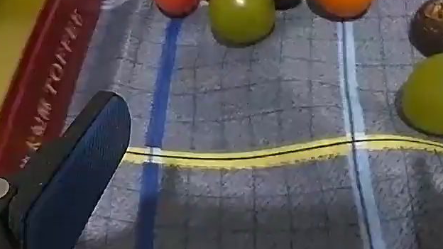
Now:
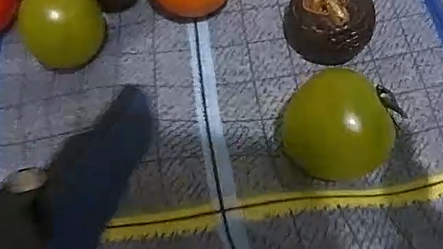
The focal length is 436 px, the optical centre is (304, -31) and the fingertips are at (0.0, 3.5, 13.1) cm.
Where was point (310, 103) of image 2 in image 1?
[423, 75]
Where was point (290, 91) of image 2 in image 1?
[409, 74]
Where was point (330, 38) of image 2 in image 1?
[442, 37]
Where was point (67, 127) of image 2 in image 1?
[237, 83]
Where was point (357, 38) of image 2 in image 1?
out of view
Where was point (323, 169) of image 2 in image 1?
[428, 123]
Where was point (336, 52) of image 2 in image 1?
out of view
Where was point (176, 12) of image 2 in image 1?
[332, 11]
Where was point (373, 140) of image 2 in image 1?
out of view
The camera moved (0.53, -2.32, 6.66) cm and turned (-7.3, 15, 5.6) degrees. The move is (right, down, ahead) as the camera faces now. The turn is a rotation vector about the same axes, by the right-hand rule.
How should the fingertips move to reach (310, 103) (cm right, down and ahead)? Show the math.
Match in image 1: (423, 75)
Lens distortion: small
Without the rotation = (423, 75) rotated by (7.3, -15, -5.6) degrees = (311, 9)
Shift in y = 9 - 103 = -94 px
Pixels from centre = 9 - (-31) = 40 px
Depth = (focal length * move down - pixels from centre * move ahead) / shift = (436 * (-2.32) - 40 * 6.66) / (-94) = (-1011.52 - 266.4) / (-94) = -1277.92 / (-94) = 13.6 cm
Right of the camera = (x - centre x) * depth / focal length = (310 - 304) * 13.6 / 436 = 0.2 cm
Down from the camera = (y - centre y) * depth / focal length = (103 - (-31)) * 13.6 / 436 = 4.2 cm
From the fingertips = (right, down, depth) - fingertips = (0.2, 4.2, 13.6) - (0.0, 3.5, 13.1) = (0.2, 0.7, 0.5) cm
Would the fingertips close on that exact spot? yes
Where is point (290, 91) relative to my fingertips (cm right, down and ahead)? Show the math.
Match in image 1: (409, 74)
Lens distortion: small
Without the rotation = (409, 74) rotated by (7.3, -15, -5.6) degrees = (299, 10)
Shift in y = 10 - 91 = -81 px
Pixels from centre = 10 - (-31) = 41 px
Depth = (focal length * move down - pixels from centre * move ahead) / shift = (436 * (-2.32) - 41 * 6.66) / (-81) = (-1011.52 - 273.06) / (-81) = -1284.58 / (-81) = 15.9 cm
Right of the camera = (x - centre x) * depth / focal length = (290 - 304) * 15.9 / 436 = -0.5 cm
Down from the camera = (y - centre y) * depth / focal length = (91 - (-31)) * 15.9 / 436 = 4.4 cm
From the fingertips = (right, down, depth) - fingertips = (-0.5, 4.4, 15.9) - (0.0, 3.5, 13.1) = (-0.5, 0.9, 2.8) cm
Would the fingertips close on that exact spot? no
